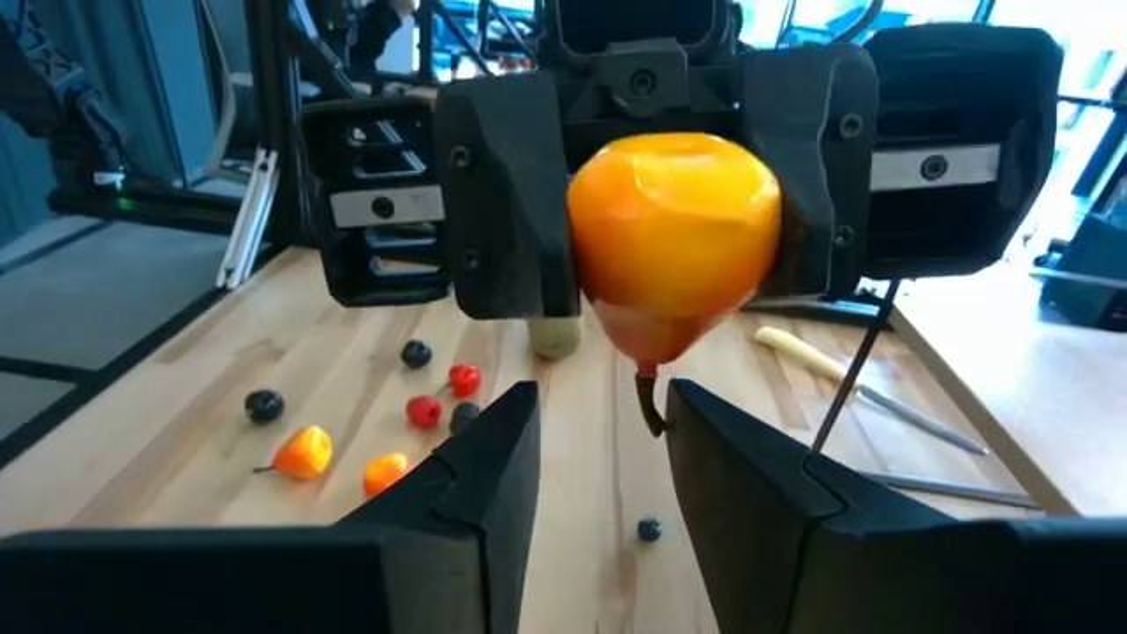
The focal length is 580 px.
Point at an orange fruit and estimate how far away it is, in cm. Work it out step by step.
Location: (675, 196)
Edge pixels: (587, 296), (755, 159)
Apparent size = sqrt((755 - 587)^2 + (296 - 159)^2) = 217 px
True size: about 2.9 cm
Depth = focal length * true size / apparent size = 580 * 2.9 / 217 = 7.8 cm
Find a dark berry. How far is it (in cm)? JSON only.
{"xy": [265, 404], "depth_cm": 39.6}
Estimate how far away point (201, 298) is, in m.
0.535
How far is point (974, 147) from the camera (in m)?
0.135
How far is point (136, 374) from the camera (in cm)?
43.0
